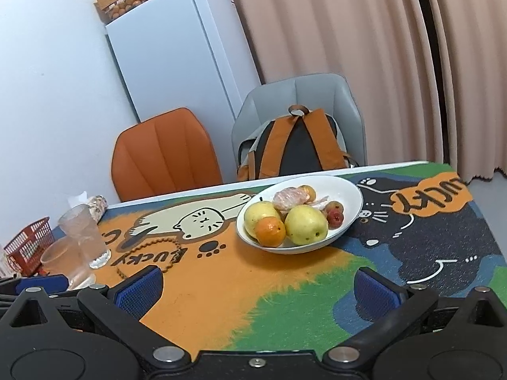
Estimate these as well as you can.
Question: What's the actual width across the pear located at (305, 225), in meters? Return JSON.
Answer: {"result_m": 0.056}

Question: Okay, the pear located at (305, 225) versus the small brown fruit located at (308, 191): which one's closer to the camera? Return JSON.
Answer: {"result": "pear"}

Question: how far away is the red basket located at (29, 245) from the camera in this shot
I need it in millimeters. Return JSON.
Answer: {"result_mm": 615}

